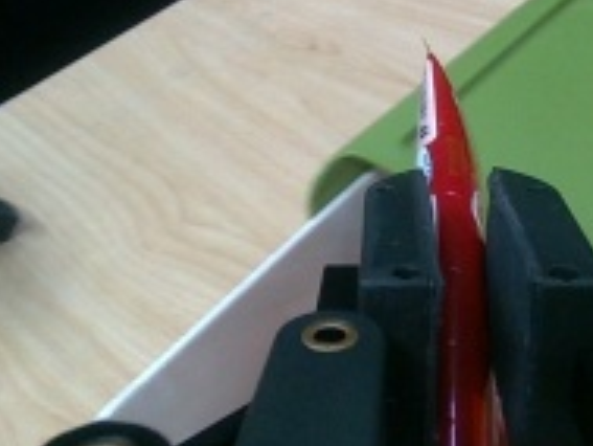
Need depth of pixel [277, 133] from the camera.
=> 42.3 cm
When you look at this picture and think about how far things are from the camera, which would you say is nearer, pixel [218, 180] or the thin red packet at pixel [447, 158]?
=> the thin red packet at pixel [447, 158]
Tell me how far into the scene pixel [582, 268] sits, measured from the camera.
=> 7.4 cm
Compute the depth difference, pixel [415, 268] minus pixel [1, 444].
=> -24.1 cm
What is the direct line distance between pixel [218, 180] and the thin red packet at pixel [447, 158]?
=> 29.1 cm
